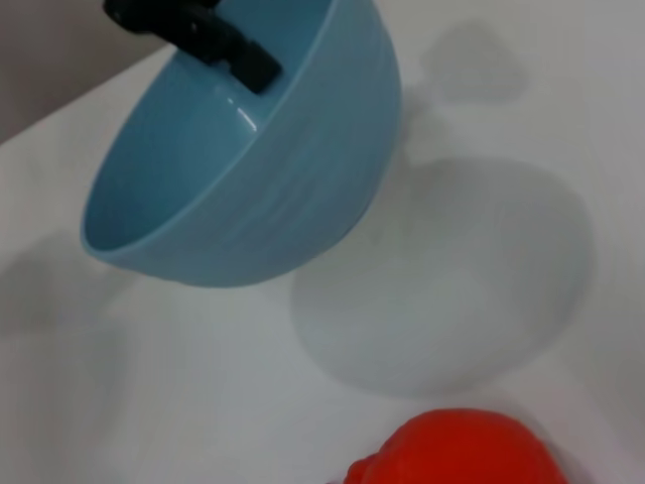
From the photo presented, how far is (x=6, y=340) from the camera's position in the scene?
42.9 centimetres

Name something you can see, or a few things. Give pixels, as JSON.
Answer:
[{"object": "bowl", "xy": [252, 171]}, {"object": "orange", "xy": [459, 449]}]

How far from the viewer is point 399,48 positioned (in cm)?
41.8

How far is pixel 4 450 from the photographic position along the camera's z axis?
14.52 inches

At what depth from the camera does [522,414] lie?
0.838 ft
